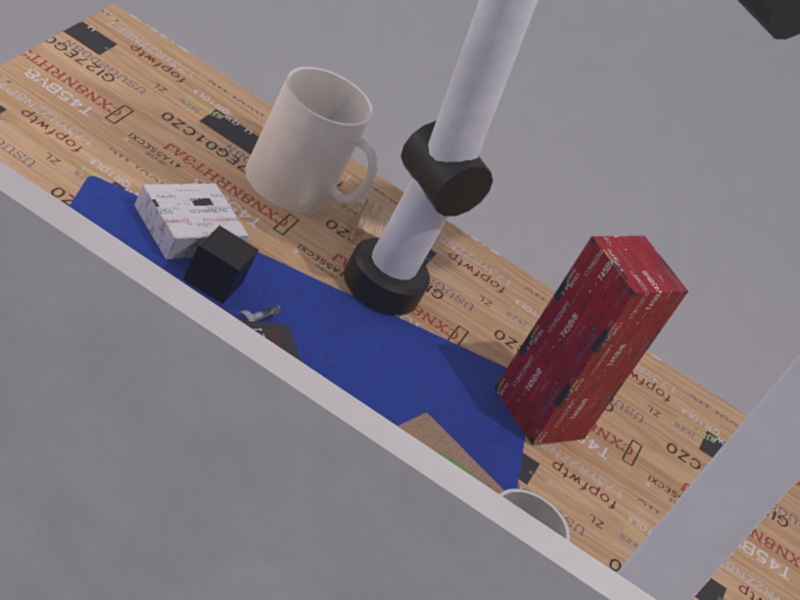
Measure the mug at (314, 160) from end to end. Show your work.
Actual size ≈ 14.2 cm
Endpoints: (292, 210), (351, 82)
Size in the image = √((351 − 292)² + (210 − 82)²) = 141 px
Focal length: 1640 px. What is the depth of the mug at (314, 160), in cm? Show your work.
Distance = focal length × actual size ÷ size in the image = 1640 × 14.2 ÷ 141 = 165.2 cm
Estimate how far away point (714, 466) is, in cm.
107.5
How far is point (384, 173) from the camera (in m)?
3.367
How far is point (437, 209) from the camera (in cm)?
150.0
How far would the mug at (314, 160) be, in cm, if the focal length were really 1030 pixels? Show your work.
Distance = focal length × actual size ÷ size in the image = 1030 × 14.2 ÷ 141 = 103.7 cm
